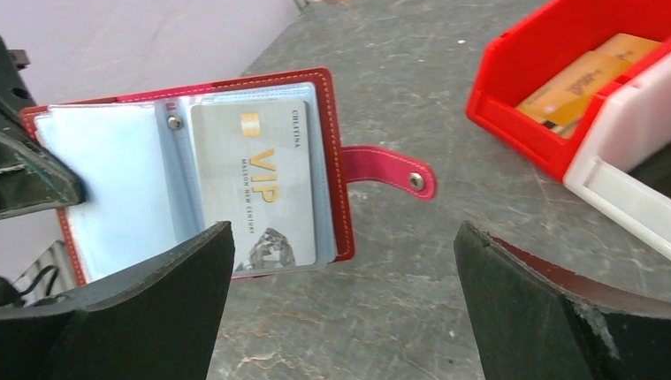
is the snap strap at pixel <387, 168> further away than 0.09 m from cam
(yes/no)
Yes
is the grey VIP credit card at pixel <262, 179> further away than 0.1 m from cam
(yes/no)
Yes
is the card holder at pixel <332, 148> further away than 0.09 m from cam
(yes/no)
Yes
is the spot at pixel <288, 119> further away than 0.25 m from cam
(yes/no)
No
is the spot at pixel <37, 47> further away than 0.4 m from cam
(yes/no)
Yes
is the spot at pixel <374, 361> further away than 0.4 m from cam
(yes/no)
No
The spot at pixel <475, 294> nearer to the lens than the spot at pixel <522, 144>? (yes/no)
Yes
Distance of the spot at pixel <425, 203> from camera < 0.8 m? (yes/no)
Yes
